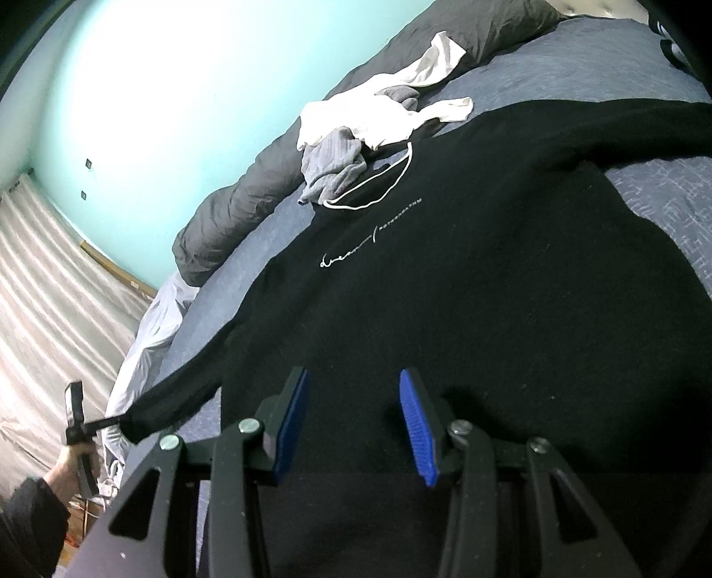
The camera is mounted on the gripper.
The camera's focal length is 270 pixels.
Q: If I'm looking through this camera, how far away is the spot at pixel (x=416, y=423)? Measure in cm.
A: Estimated at 8.9 cm.
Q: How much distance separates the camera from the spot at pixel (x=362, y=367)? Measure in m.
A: Depth: 0.185 m.
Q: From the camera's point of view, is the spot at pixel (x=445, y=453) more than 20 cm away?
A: No.
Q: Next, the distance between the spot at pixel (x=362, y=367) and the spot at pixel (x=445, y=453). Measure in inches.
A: Just about 4.6 in.
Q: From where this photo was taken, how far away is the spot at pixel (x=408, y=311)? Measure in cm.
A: Roughly 18.1 cm.
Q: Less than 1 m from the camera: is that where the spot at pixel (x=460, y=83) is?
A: Yes.
